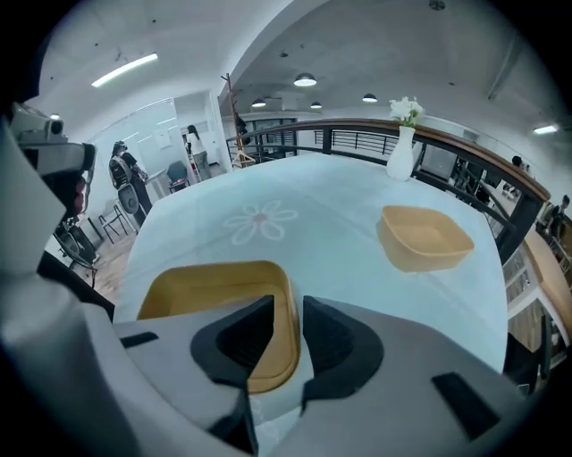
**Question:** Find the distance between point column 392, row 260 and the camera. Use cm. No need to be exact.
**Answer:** 16

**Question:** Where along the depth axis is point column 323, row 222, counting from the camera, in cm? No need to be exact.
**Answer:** 24

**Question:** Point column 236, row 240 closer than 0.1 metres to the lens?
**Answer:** no

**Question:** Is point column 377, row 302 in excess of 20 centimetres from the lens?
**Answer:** no

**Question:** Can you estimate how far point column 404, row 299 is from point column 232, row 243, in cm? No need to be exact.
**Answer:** 25

